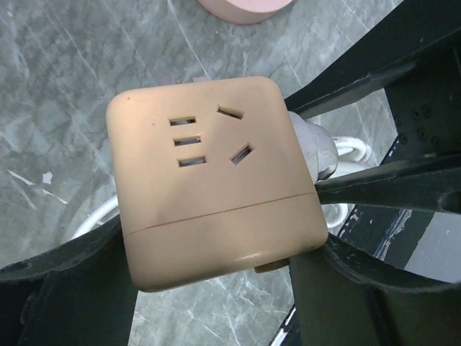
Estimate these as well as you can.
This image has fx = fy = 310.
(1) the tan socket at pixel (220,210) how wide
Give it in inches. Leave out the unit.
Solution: 2.1
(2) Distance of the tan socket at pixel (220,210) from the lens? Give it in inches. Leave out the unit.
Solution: 3.3
